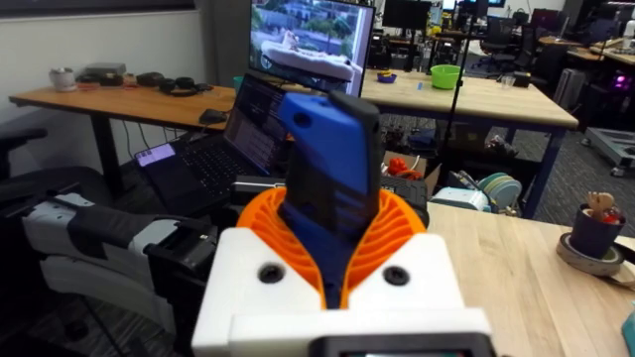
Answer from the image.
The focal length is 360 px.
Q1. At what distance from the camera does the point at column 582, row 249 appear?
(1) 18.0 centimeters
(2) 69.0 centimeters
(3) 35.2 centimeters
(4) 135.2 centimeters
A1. 2

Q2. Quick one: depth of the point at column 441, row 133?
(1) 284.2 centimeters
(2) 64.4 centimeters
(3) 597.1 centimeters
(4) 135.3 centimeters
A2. 1

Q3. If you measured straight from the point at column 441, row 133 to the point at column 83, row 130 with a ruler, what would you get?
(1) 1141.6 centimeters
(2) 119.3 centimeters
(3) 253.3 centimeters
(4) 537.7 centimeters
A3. 3

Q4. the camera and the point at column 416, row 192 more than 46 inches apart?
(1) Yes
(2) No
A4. 2

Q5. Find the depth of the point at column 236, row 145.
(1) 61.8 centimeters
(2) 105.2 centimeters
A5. 2

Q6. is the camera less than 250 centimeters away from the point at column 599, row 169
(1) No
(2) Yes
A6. 1

